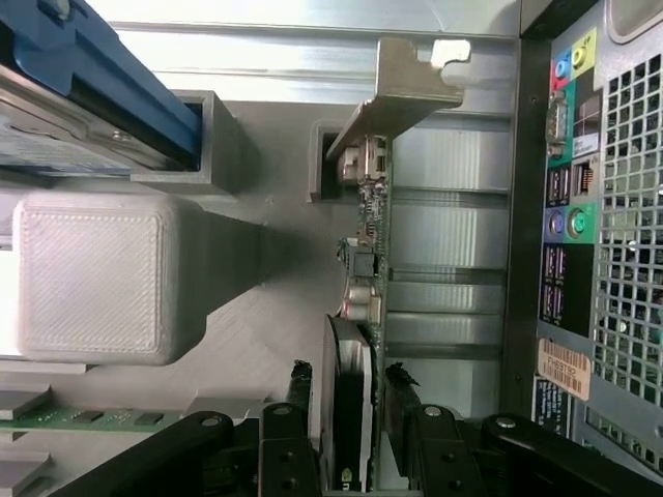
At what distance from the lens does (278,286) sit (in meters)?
0.206

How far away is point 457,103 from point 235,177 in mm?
134

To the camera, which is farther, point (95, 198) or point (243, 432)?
point (243, 432)

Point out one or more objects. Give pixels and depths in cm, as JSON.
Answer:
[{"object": "on-edge gpu", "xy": [370, 254], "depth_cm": 13.5}, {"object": "computer case", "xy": [611, 207], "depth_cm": 14.7}]

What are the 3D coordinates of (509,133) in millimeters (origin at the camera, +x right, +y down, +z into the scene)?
(91, -61, 206)

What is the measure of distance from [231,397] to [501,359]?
0.447 ft

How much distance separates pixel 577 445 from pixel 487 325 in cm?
12.6

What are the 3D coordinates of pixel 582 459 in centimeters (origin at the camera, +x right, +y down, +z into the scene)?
(5.2, 4.3, 8.4)

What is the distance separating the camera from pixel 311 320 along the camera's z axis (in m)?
0.207

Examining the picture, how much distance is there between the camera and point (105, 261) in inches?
2.52

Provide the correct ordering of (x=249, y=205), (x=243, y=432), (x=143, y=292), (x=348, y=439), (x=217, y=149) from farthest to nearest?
(x=249, y=205) → (x=217, y=149) → (x=348, y=439) → (x=243, y=432) → (x=143, y=292)

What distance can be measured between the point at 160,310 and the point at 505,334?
175mm

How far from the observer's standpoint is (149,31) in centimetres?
20.7

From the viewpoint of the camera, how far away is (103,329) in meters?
0.064

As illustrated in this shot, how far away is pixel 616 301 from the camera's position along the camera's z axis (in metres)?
0.144

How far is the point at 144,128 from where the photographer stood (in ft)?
0.409

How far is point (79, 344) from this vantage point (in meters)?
0.064

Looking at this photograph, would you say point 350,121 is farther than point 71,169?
No
